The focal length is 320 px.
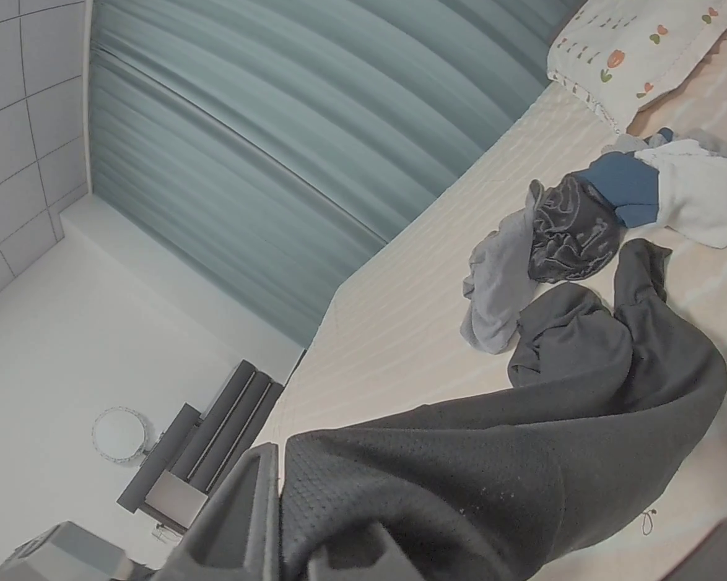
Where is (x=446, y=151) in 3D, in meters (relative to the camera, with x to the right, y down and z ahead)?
(0.435, -0.676, 1.540)

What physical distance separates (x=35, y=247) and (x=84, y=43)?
6.709 ft

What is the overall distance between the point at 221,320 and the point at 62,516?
7.549 feet

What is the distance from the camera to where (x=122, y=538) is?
5.802 ft

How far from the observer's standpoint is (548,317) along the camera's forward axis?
463mm

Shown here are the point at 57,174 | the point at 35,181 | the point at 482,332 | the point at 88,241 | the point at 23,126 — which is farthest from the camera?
the point at 88,241

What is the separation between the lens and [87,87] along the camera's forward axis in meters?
1.596

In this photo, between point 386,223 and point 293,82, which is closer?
point 293,82

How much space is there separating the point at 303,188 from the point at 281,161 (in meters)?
0.212

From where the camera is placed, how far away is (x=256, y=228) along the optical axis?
2.239 metres

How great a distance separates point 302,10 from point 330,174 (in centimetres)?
88.4

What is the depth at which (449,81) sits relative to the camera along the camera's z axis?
1314 millimetres

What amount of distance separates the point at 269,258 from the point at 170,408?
1688mm

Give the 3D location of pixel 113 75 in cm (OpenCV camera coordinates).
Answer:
(-168.6, -158.2, 153.5)

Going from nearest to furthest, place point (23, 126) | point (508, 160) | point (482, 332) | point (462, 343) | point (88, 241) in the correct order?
point (482, 332) → point (462, 343) → point (508, 160) → point (23, 126) → point (88, 241)

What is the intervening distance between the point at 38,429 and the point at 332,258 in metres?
2.928

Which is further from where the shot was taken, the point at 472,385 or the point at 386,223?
the point at 386,223

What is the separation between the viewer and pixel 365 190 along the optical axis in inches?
71.40

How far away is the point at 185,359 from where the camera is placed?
275.0 cm

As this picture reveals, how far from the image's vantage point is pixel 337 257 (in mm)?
2226

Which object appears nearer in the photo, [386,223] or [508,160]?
[508,160]

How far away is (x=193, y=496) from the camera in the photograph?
2.191 meters

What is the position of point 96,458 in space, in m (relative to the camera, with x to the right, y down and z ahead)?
(-2.176, 1.509, 1.920)
